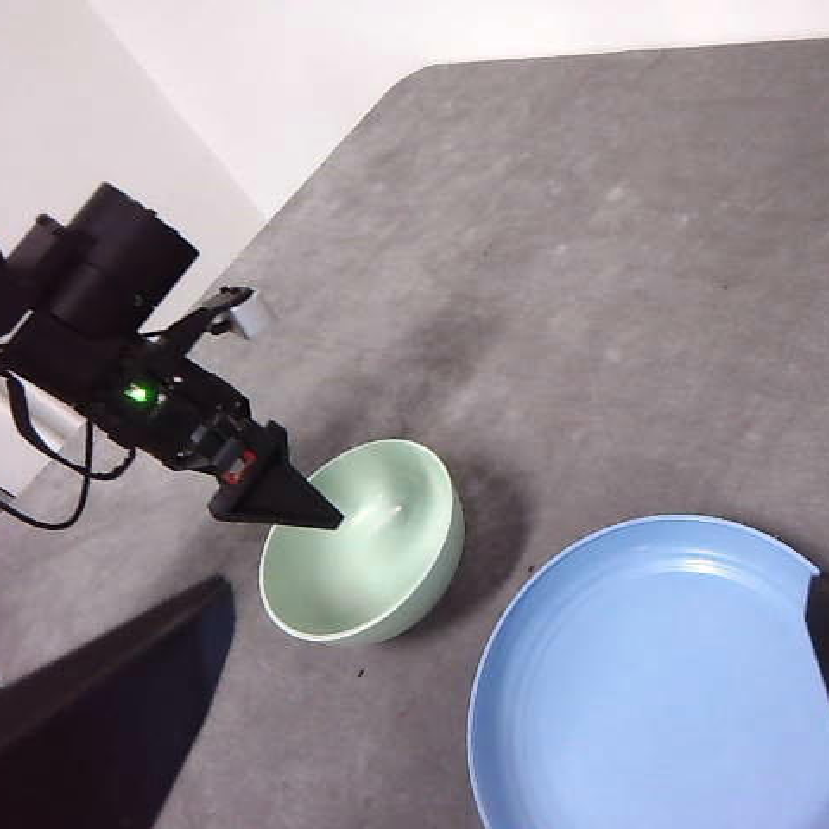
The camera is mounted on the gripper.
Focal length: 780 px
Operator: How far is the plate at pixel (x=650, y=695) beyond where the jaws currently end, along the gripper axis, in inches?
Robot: about 8.3 inches
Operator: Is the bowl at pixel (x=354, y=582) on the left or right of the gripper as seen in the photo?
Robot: left
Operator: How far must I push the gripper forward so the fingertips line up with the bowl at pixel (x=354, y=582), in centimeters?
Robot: about 32.6 centimeters
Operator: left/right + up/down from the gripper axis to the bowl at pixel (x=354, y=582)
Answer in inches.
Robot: 4.2 inches to the left / 8.4 inches down
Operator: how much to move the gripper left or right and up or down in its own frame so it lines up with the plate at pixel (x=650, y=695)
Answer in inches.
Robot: 2.6 inches to the right / 8.0 inches down
